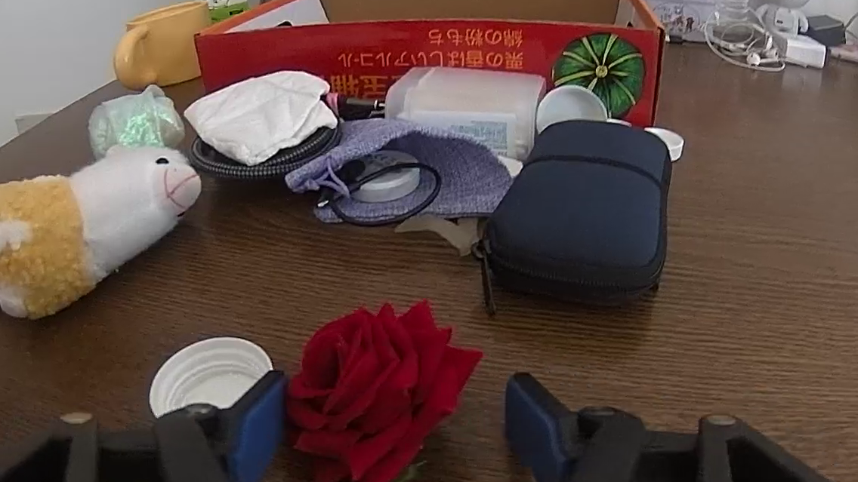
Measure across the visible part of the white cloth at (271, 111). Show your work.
Actual size: about 7.7 cm
Opposite edges: (205, 141), (329, 87)
Size in pixels = sqrt((329 - 205)^2 + (141 - 87)^2) = 135 px
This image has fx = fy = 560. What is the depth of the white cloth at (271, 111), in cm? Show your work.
Distance = focal length * actual size / size in pixels = 560 * 7.7 / 135 = 31.9 cm
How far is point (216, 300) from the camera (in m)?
0.230
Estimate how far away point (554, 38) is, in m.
0.316
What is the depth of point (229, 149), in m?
0.285
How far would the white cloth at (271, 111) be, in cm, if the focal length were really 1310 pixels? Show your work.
Distance = focal length * actual size / size in pixels = 1310 * 7.7 / 135 = 74.7 cm
